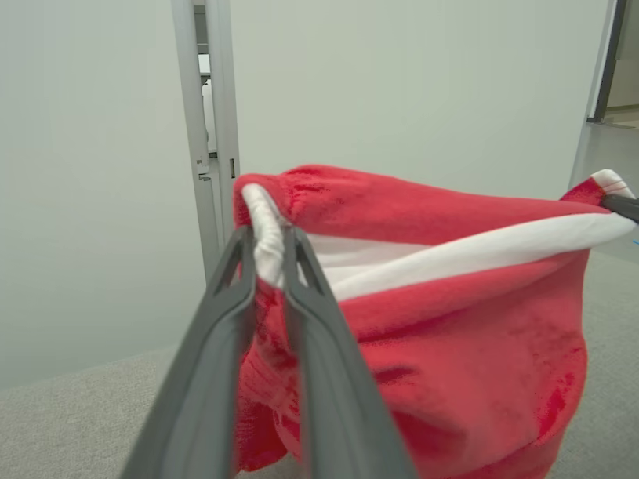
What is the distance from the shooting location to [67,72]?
47.8 cm

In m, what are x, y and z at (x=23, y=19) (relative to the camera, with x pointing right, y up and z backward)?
(-0.388, 0.291, -0.429)

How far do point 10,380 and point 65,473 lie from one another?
48.0cm

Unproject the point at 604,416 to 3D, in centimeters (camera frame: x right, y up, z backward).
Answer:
(22.8, -14.3, -34.7)

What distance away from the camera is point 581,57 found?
3.140ft

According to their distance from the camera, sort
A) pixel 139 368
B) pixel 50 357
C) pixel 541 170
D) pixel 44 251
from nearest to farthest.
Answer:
1. pixel 139 368
2. pixel 44 251
3. pixel 50 357
4. pixel 541 170

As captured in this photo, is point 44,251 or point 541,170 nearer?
point 44,251

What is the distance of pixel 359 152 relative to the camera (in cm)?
75.6

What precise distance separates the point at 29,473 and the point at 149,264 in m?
0.414

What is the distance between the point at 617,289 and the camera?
0.544 meters

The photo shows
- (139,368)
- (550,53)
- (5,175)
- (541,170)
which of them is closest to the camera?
(139,368)

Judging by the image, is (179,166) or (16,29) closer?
(16,29)

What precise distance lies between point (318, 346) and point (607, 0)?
121.1 cm

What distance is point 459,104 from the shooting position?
831 mm

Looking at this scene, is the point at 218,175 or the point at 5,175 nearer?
the point at 5,175

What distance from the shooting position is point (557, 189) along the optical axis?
3.576 ft

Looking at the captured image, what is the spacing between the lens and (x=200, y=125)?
600 millimetres

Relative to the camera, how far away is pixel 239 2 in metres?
0.551

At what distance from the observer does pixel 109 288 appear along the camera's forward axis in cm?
62.3

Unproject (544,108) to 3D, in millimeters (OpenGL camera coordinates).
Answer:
(519, 307, -958)

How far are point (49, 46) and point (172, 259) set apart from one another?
38.0cm

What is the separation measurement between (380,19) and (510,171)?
51.4 centimetres

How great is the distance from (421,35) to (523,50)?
27.9cm
